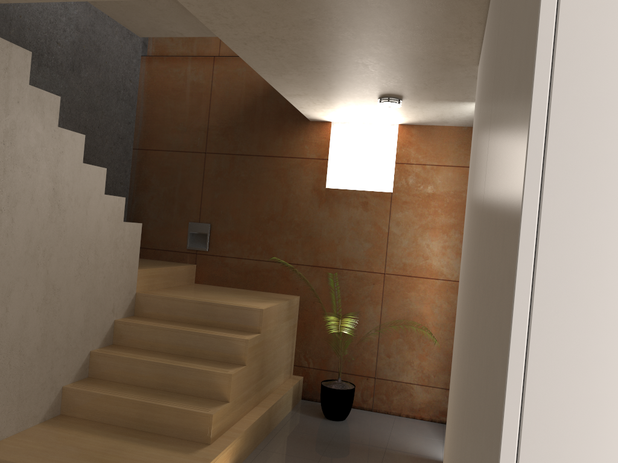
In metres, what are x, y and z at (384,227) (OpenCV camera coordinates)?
(0.66, -0.03, 4.69)

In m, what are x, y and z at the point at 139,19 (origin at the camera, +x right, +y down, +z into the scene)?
(-1.13, -1.41, 3.57)

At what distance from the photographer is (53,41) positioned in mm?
4175

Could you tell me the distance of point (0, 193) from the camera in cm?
283

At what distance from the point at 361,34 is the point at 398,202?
2.18 m

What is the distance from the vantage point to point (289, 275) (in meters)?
4.89

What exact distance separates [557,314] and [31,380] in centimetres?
327

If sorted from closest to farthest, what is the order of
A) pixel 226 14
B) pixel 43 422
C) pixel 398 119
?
1. pixel 226 14
2. pixel 43 422
3. pixel 398 119

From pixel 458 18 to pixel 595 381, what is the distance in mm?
2122

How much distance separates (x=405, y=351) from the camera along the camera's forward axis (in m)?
4.62

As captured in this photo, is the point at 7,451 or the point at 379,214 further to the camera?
the point at 379,214

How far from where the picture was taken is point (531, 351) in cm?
65

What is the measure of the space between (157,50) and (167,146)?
40.0 inches

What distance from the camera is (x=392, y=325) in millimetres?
4380

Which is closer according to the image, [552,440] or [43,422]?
[552,440]

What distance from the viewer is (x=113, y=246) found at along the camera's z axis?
3821 millimetres

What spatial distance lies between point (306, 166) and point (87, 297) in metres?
2.21

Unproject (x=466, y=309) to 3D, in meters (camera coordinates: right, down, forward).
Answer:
(0.53, 0.26, 1.81)

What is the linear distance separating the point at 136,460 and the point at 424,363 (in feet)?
8.42

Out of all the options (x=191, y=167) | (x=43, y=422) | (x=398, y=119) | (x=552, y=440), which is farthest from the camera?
(x=191, y=167)

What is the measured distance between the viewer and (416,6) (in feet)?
7.59

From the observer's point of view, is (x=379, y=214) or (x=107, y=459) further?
(x=379, y=214)

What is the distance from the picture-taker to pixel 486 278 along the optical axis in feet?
3.63
